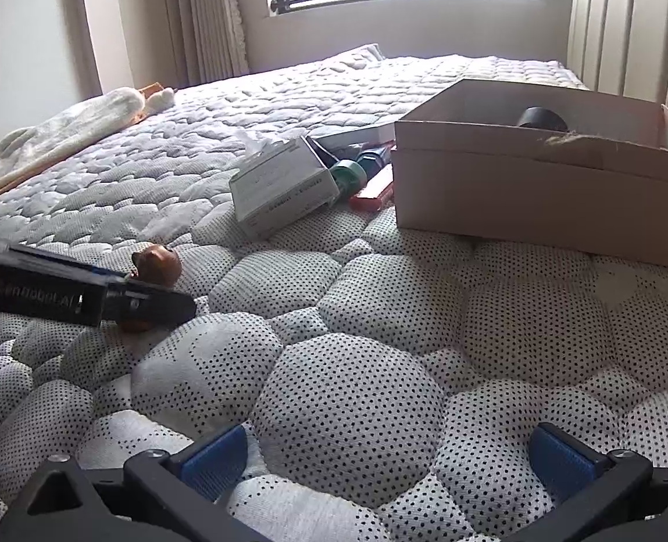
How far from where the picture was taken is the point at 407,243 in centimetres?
25.7

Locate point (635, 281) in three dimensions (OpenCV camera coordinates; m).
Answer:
(0.164, 0.001, 0.196)

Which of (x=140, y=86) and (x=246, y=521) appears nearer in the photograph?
(x=246, y=521)

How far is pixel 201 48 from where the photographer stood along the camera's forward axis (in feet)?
7.467

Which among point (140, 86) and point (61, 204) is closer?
point (61, 204)

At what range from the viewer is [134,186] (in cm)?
47.6

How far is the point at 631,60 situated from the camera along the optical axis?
1.505 feet

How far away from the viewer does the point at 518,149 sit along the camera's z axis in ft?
0.706

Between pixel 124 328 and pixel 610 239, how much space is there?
0.910 ft

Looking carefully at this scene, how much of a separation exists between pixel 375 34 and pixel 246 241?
217.9cm

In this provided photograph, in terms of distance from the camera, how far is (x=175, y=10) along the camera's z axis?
7.162ft

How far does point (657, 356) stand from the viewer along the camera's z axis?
152 millimetres

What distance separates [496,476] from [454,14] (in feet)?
7.545

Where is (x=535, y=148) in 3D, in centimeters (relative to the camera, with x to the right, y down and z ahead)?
(10.6, -6.9, 21.0)

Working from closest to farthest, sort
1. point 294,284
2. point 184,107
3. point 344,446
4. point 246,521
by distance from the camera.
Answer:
point 246,521 → point 344,446 → point 294,284 → point 184,107

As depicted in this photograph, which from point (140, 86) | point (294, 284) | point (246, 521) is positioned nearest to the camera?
point (246, 521)

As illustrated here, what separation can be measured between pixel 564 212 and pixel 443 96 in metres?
0.158

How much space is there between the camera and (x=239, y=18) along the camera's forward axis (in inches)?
86.79

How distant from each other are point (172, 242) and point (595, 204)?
29.8 cm

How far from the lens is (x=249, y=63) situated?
2382 millimetres

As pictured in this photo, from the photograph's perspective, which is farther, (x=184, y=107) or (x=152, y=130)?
(x=184, y=107)

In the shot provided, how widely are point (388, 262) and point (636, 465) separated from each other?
180 millimetres

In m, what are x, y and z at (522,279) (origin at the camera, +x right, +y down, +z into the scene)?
(0.102, 0.003, 0.220)
